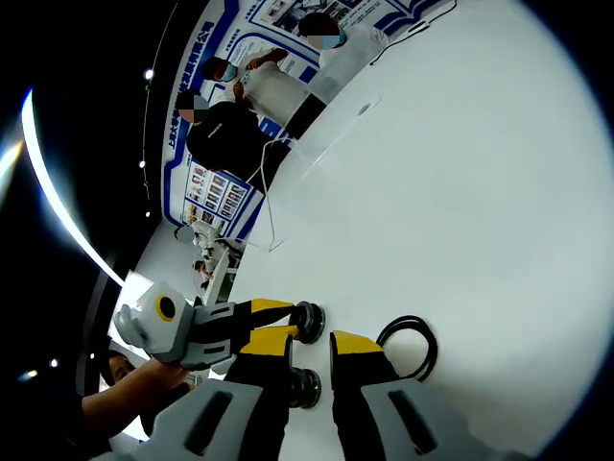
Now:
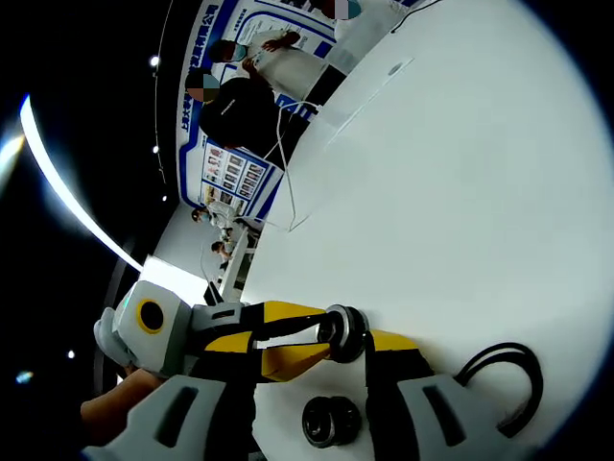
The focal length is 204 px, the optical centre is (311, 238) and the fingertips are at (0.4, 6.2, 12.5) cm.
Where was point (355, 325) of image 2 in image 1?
[315, 315]
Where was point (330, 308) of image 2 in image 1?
[298, 304]
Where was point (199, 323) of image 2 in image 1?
[200, 318]
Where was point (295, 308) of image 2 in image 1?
[274, 303]
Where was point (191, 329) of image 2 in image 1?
[193, 323]
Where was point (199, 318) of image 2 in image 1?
[200, 314]
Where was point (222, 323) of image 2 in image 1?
[219, 316]
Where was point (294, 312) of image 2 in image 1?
[272, 305]
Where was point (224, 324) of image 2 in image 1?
[221, 317]
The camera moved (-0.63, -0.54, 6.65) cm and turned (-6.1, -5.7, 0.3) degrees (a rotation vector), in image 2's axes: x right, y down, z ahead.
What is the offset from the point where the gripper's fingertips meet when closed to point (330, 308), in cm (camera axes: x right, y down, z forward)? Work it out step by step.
In image 1: (298, 304)
Lens distortion: small
With the camera's turn undone = (298, 304) rotated by (6.1, 5.7, -0.3) degrees = (319, 281)
Parallax in y = 281 - 308 = -27 px
Pixels from centre = 281 - 238 = 43 px
Depth = (focal length * move down - pixels from centre * move ahead) / parallax = (204 * (-0.54) - 43 * 6.65) / (-27) = (-110.16 - 285.95) / (-27) = -396.11 / (-27) = 14.7 cm
Right of the camera ~ 1.5 cm
Down from the camera ~ 5.3 cm
Offset = (right, down, depth) - fingertips = (1.5, 5.3, 14.7) - (0.4, 6.2, 12.5) = (1.1, -0.9, 2.2) cm
Between the fingers? no
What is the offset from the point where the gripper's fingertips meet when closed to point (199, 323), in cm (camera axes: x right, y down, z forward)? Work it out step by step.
In image 1: (200, 318)
Lens distortion: large, but it has little effect on this depth
With the camera's turn undone = (200, 318) rotated by (6.1, 5.7, -0.3) degrees = (229, 291)
Parallax in y = 291 - 323 = -32 px
Pixels from centre = 291 - 238 = 53 px
Depth = (focal length * move down - pixels from centre * move ahead) / parallax = (204 * (-0.54) - 53 * 6.65) / (-32) = (-110.16 - 352.45) / (-32) = -462.61 / (-32) = 14.5 cm
Right of the camera ~ -9.7 cm
Down from the camera ~ 7.4 cm
Offset = (right, down, depth) - fingertips = (-9.7, 7.4, 14.5) - (0.4, 6.2, 12.5) = (-10.1, 1.2, 2.0) cm
Between the fingers? no
